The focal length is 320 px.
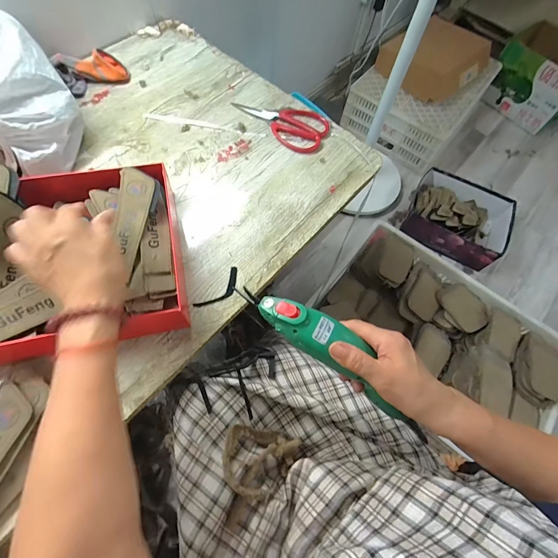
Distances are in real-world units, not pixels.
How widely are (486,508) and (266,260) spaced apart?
35.6 centimetres

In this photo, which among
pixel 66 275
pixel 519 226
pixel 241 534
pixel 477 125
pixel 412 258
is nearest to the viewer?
pixel 66 275

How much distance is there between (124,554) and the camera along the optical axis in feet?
0.71

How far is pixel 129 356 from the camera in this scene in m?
0.40

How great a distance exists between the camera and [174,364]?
1.301 ft

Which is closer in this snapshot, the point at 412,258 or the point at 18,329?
the point at 18,329

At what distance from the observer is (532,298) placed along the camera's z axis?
42.87 inches

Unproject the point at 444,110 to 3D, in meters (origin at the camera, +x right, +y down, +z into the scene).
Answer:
(0.658, -0.667, 1.252)

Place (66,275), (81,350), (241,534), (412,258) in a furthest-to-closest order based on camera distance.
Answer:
(412,258), (241,534), (66,275), (81,350)

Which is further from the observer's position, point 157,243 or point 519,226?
point 519,226

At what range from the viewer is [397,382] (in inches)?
11.48

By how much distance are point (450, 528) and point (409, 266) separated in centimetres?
72.9

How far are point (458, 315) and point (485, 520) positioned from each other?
2.306ft

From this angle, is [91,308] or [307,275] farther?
[307,275]

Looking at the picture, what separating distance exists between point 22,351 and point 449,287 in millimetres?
934

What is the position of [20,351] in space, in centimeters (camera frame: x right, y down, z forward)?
(-32.5, 9.1, 39.8)

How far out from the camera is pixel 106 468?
0.786ft

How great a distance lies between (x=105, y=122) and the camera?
57.8 centimetres

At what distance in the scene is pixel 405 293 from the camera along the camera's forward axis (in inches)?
34.12

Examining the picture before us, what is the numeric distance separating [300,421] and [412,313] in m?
0.53

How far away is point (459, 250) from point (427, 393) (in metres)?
0.93

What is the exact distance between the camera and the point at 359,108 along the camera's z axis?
4.260 feet

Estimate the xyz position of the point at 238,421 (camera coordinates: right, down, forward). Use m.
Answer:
(-0.051, 0.178, 0.393)
